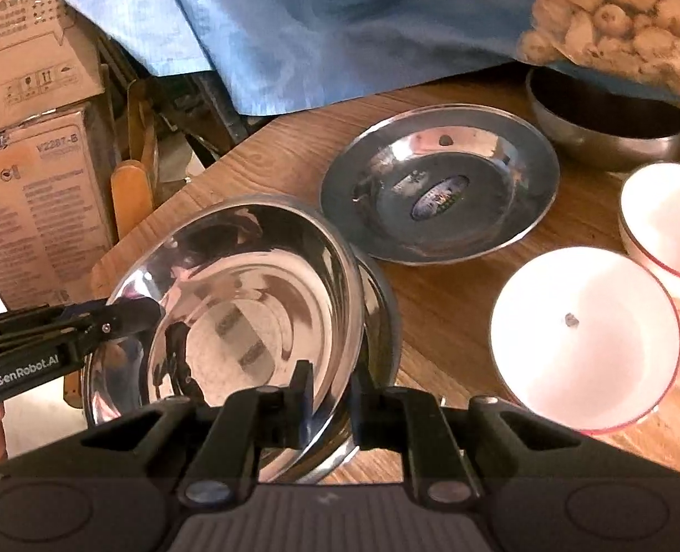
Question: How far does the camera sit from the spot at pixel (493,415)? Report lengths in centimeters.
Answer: Approx. 8.1 centimeters.

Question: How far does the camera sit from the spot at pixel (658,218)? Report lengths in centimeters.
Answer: Approx. 17.4 centimeters.

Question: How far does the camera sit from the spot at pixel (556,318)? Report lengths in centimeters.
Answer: Approx. 17.5 centimeters.

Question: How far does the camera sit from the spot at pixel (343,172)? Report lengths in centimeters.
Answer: Approx. 28.3 centimeters.

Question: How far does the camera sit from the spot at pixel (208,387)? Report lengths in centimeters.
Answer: Approx. 17.0 centimeters.

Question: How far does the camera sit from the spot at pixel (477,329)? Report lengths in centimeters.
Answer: Approx. 19.9 centimeters.

